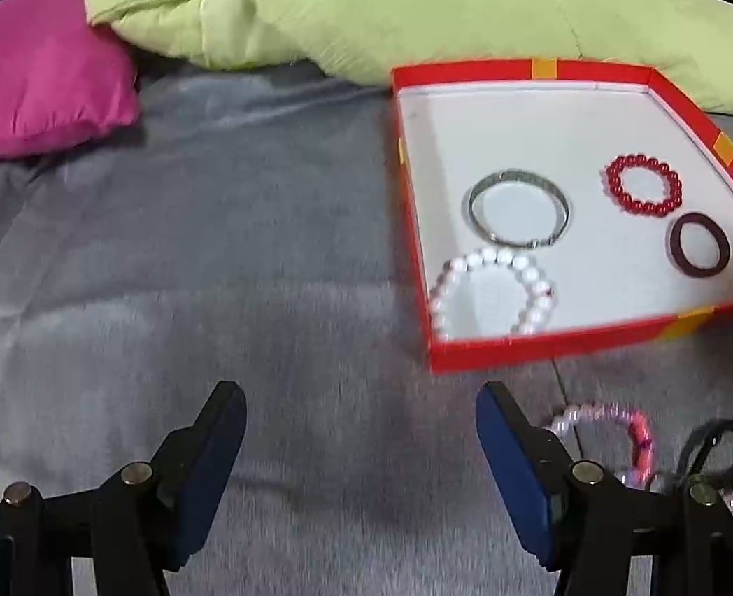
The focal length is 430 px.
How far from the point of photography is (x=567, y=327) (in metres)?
0.201

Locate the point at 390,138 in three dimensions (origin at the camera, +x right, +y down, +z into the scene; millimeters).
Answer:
(20, -127, 326)

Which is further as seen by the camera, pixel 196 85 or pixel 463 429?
pixel 196 85

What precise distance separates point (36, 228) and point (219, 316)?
0.271m

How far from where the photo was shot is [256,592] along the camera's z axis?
0.144 meters

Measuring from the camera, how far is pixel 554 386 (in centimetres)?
18.7

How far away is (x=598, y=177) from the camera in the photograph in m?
0.258

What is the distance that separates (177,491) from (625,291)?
0.746 ft

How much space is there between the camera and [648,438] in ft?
0.516

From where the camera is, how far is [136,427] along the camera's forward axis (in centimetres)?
19.4

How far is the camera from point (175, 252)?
0.894ft

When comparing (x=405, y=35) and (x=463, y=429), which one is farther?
(x=405, y=35)

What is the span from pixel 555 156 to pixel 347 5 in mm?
202

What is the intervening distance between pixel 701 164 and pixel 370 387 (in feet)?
1.020

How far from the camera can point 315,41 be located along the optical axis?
30.7 cm

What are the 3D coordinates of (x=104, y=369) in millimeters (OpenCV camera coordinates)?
(-154, 44, 218)

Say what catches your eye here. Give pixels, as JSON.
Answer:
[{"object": "red box", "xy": [724, 146]}]

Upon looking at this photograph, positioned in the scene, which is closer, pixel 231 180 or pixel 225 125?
pixel 231 180
